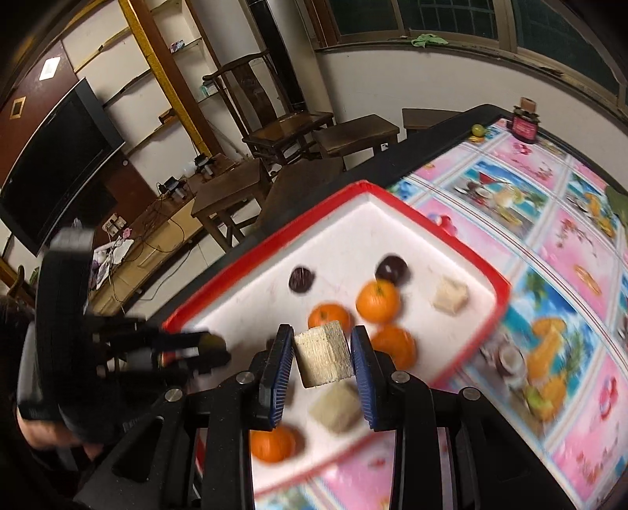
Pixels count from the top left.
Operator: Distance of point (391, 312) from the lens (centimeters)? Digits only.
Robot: 17.8
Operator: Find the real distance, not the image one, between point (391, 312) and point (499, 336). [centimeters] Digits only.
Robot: 10.4
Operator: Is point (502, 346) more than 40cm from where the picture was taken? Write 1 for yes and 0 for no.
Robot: 0
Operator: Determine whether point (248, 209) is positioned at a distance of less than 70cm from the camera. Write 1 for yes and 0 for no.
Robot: 0
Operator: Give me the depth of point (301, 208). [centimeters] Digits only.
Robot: 31.0
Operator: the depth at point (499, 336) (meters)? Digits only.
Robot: 0.162
